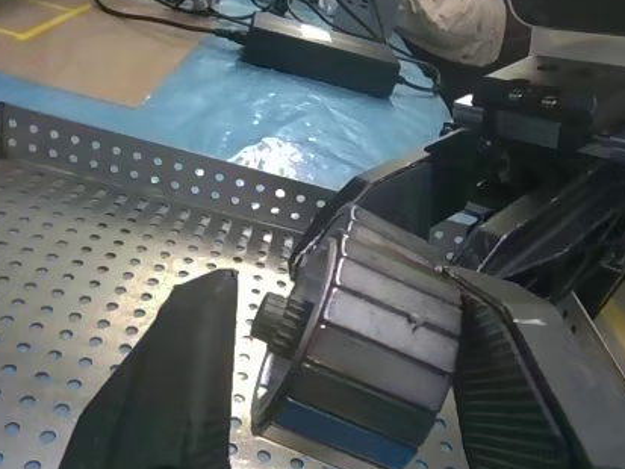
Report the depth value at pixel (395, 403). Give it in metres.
roughly 0.094 m
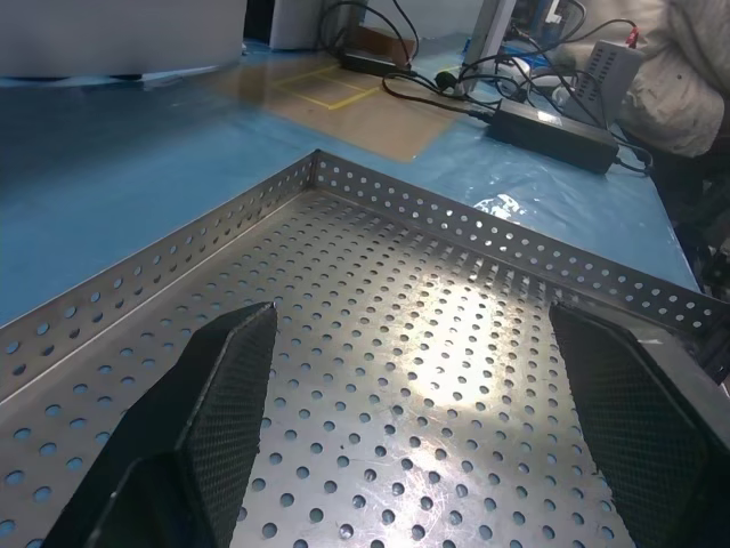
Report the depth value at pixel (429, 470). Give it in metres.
roughly 0.229 m
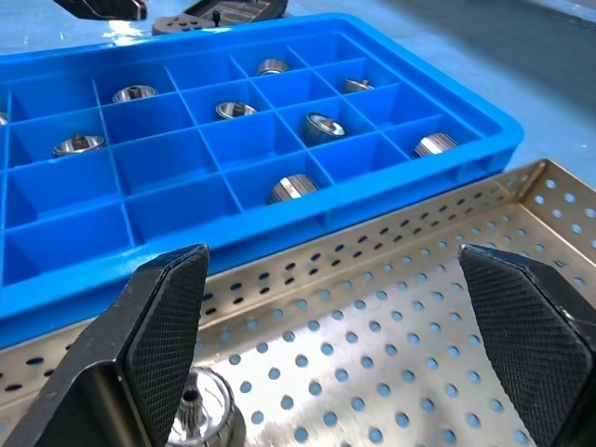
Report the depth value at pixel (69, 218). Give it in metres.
roughly 0.184 m
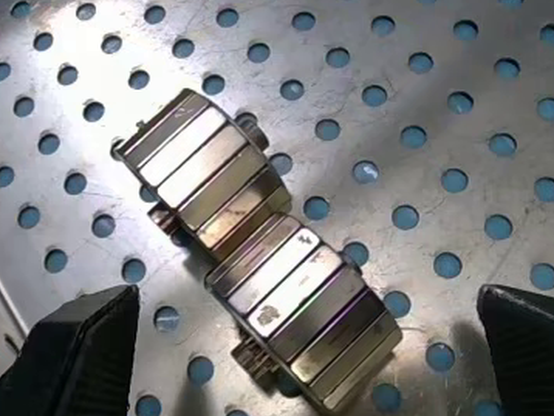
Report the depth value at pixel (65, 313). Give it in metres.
roughly 0.083 m
